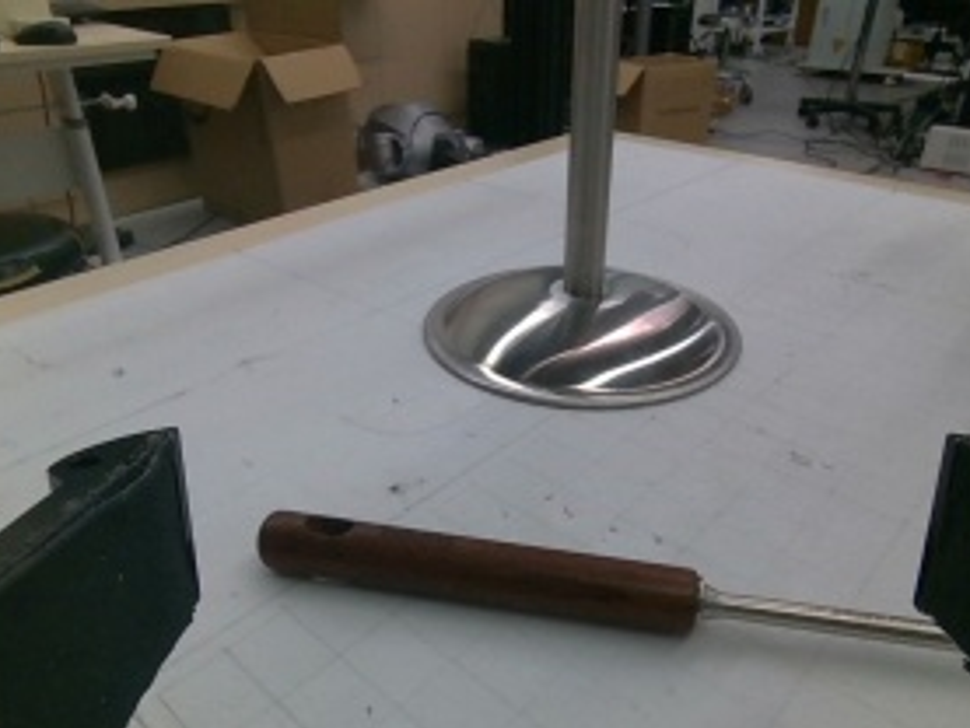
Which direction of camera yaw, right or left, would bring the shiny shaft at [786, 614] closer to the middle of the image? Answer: right
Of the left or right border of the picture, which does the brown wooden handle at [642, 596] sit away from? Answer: left
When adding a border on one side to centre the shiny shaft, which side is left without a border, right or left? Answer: left
